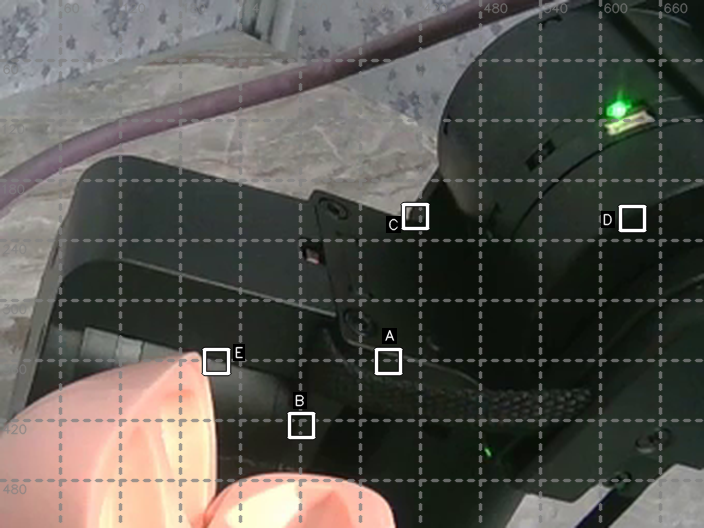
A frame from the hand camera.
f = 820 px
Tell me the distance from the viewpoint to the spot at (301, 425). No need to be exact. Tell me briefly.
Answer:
Around 156 mm.
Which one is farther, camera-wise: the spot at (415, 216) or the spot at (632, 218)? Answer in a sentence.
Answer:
My answer is the spot at (415, 216).
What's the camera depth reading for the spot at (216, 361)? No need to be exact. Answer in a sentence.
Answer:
I'd estimate 152 mm.
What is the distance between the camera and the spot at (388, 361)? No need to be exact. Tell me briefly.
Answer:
148 mm.
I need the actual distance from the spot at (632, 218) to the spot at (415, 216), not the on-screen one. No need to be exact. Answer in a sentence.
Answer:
It comes to 80 mm.
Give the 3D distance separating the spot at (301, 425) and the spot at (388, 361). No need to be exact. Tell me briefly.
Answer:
Approximately 23 mm.
